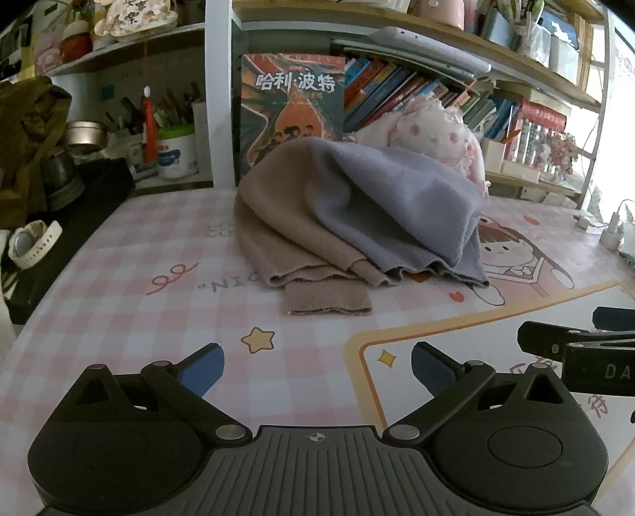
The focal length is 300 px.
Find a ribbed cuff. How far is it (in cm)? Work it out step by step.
Position in the image: (345, 296)
Edge pixels: (284, 296), (369, 296)
Apparent span = 369 - 284 = 85 px
Real span: about 7.4 cm
Distance = focal length * real span / apparent span = 300 * 7.4 / 85 = 26.1 cm
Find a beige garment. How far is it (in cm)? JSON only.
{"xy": [325, 274], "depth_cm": 27.4}
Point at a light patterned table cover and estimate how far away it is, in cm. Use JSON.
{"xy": [104, 310], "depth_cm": 22.9}
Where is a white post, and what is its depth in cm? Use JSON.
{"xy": [219, 52], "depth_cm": 34.4}
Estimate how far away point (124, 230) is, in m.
0.35
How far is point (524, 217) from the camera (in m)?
0.47
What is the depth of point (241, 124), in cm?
41.4
